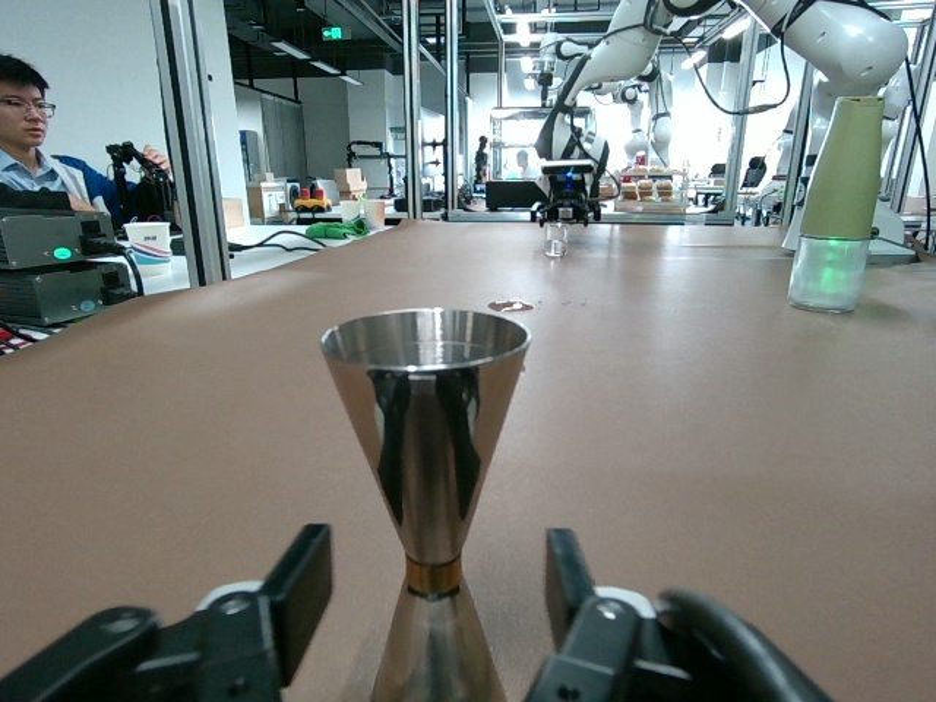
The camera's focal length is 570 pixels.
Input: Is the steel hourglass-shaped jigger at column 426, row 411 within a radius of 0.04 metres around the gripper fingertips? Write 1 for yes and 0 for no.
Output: 0
